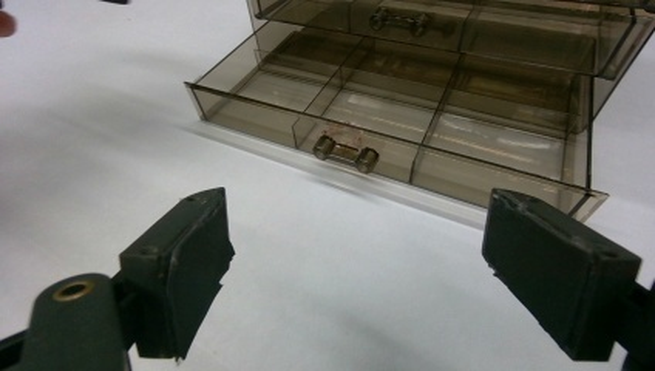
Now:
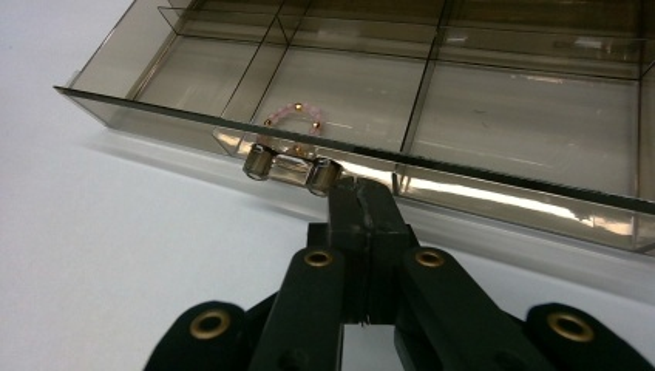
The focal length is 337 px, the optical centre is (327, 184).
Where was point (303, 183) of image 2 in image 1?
[353, 161]
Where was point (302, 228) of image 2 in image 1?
[343, 195]
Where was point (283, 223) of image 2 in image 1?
[329, 191]
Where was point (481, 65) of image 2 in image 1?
[470, 118]
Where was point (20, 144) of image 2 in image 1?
[131, 122]
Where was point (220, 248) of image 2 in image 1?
[283, 201]
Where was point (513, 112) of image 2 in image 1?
[488, 146]
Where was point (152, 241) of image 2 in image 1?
[233, 192]
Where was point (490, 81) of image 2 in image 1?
[475, 127]
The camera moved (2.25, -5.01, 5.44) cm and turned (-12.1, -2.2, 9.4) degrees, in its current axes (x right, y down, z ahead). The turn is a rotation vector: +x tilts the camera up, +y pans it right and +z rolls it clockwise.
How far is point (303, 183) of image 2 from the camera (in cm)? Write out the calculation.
Match in image 1: (353, 161)
Lens distortion: small
Corrected for the turn = (353, 161) rotated by (12.1, 2.2, -9.4) degrees = (357, 82)
Disparity in y = 82 - 183 = -101 px
Pixels from centre = 82 - 184 = -102 px
Depth = (focal length * move down - pixels from centre * move ahead) / disparity = (337 * (-5.01) - (-102) * 5.44) / (-101) = (-1688.37 - (-554.88)) / (-101) = -1133.49 / (-101) = 11.2 cm
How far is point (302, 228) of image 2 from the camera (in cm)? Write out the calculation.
Match in image 1: (343, 195)
Lens distortion: small
Corrected for the turn = (343, 195) rotated by (12.1, 2.2, -9.4) degrees = (352, 120)
Disparity in y = 120 - 228 = -108 px
Pixels from centre = 120 - 184 = -64 px
Depth = (focal length * move down - pixels from centre * move ahead) / disparity = (337 * (-5.01) - (-64) * 5.44) / (-108) = (-1688.37 - (-348.16)) / (-108) = -1340.21 / (-108) = 12.4 cm
